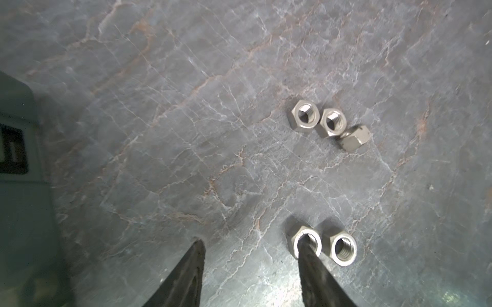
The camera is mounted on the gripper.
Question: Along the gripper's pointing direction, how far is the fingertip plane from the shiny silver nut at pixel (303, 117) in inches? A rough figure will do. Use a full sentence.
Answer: Projected onto the approach axis, the distance from the fingertips to the shiny silver nut at pixel (303, 117) comes to 4 inches.

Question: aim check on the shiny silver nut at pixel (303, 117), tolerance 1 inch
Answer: nope

